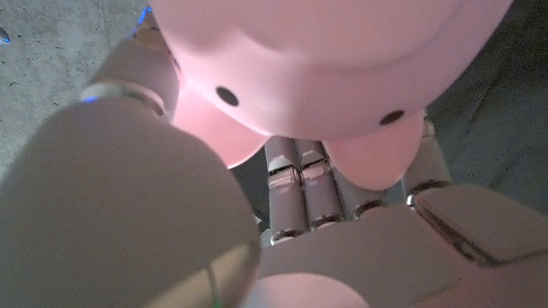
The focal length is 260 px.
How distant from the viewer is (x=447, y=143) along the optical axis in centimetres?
52.6

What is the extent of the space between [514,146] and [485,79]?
0.130 metres

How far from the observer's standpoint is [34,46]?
0.700 m

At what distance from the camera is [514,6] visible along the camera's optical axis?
16.25 inches

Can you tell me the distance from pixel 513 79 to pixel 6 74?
1.084 metres

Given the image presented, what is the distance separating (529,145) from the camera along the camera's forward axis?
1.461 ft

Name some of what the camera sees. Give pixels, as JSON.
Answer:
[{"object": "pink piggy bank", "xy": [331, 28]}]

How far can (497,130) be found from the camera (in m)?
0.468

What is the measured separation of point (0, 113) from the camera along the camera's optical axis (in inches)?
26.99

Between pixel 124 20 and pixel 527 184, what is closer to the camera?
pixel 527 184

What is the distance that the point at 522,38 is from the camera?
0.415 metres

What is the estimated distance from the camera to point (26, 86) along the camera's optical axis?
70.8 cm

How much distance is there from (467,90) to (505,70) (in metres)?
0.060

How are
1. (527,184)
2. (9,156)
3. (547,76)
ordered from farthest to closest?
(9,156), (527,184), (547,76)

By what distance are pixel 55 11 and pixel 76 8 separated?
1.91 inches

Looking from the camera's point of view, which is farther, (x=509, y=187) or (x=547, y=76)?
(x=509, y=187)

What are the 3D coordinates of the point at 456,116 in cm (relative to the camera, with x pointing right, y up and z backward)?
(36.6, 6.9, -50.2)

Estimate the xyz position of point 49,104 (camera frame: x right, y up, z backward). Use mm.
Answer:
(-608, 122, -758)
